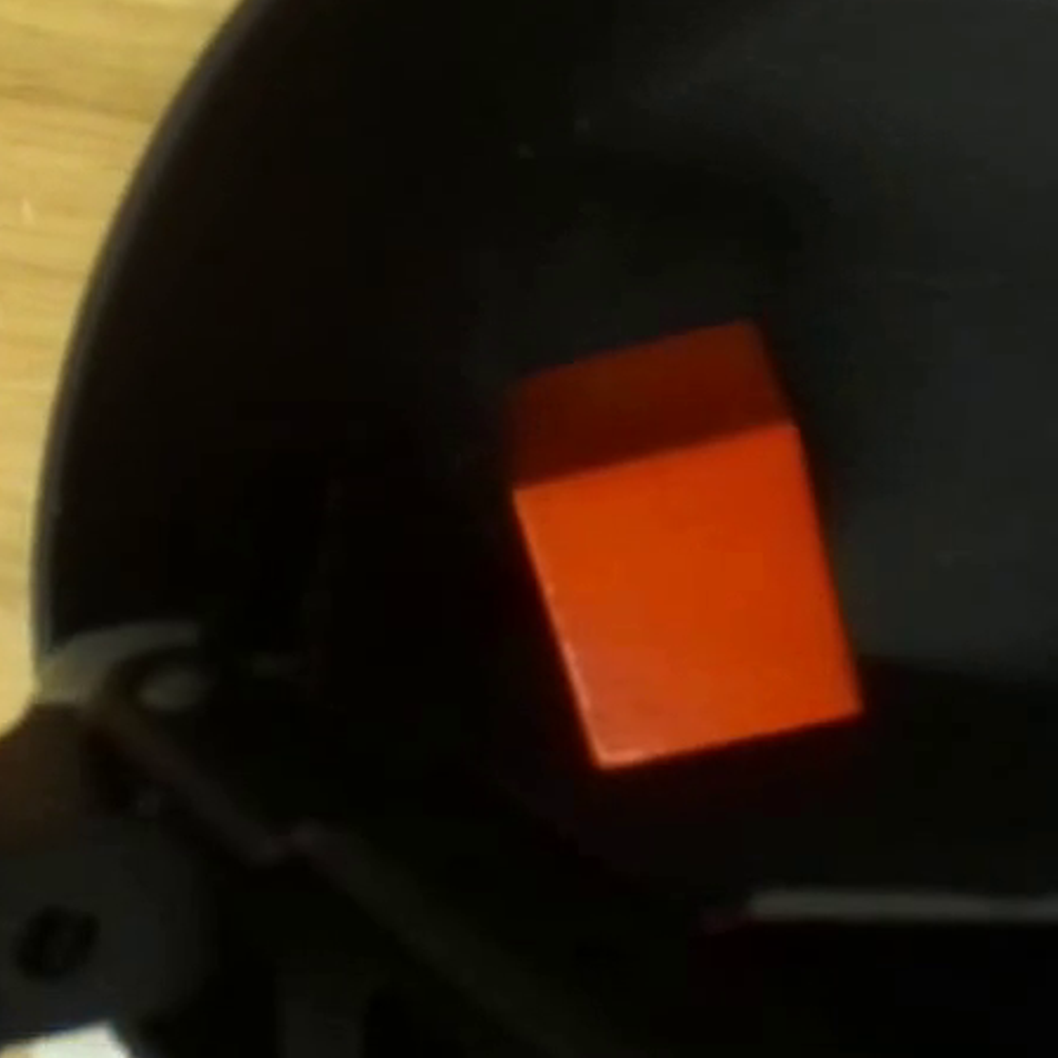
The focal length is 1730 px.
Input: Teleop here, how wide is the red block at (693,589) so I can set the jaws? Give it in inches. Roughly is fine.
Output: 1
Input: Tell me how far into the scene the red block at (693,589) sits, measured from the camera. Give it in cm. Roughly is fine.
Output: 17
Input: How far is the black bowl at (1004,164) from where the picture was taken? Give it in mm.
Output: 186
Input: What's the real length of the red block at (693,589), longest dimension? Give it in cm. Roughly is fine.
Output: 4
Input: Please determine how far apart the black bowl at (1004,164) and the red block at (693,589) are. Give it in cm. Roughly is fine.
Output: 6
